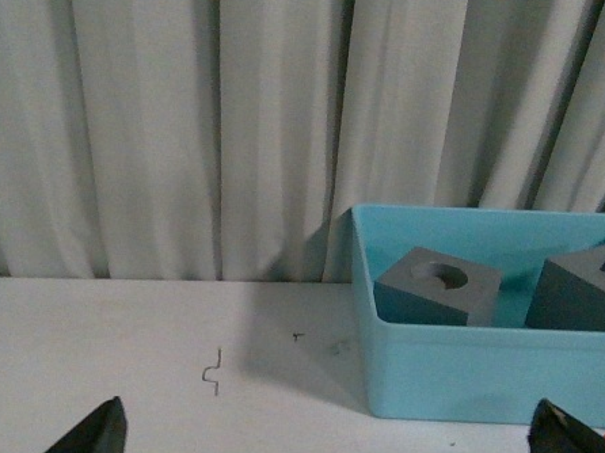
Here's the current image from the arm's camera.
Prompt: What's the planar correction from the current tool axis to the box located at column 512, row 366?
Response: 18.3 cm to the right / 19.2 cm down.

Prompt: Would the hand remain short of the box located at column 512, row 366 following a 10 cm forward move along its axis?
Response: Yes.

